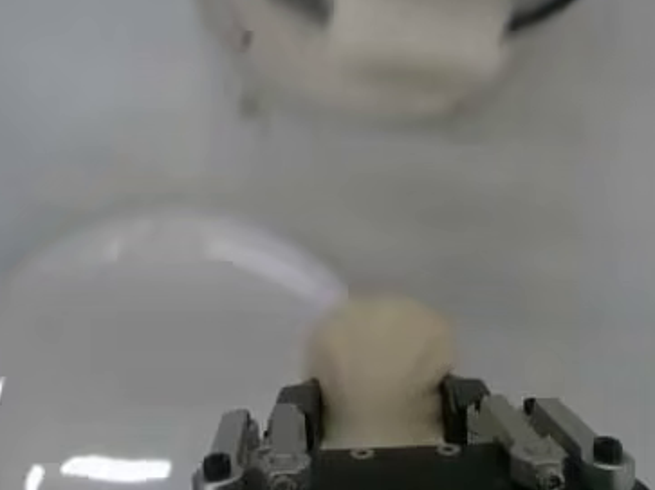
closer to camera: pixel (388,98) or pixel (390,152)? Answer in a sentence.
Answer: Pixel (388,98) sits closer.
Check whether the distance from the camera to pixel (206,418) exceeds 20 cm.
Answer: Yes
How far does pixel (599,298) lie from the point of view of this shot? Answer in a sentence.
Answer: Pixel (599,298) sits about 48.2 cm away.
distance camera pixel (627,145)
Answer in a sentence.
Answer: It's about 51.2 cm away.
